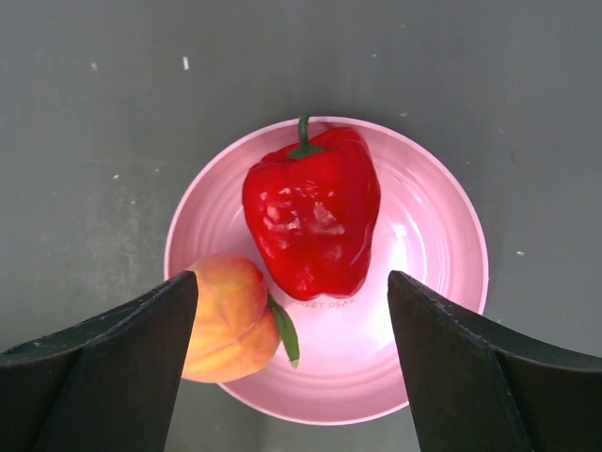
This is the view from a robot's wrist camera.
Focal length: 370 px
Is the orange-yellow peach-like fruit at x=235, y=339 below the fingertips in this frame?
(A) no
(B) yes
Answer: (B) yes
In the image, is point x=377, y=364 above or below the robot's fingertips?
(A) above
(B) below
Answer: (B) below
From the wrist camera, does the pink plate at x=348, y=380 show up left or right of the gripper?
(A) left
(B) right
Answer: (B) right
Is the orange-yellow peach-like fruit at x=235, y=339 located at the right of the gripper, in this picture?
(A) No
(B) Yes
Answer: (A) No
